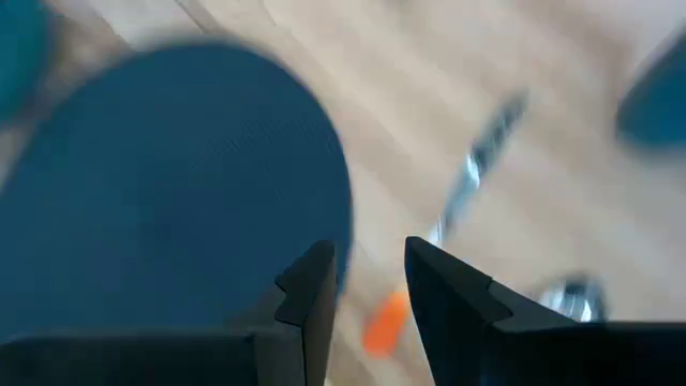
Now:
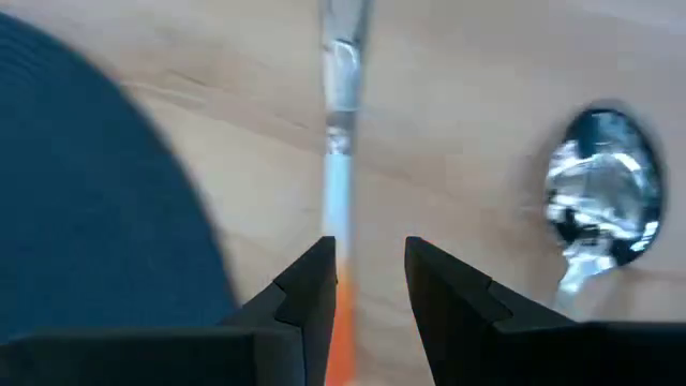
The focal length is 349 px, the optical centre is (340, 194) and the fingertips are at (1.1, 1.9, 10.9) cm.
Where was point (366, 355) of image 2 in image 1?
[400, 346]
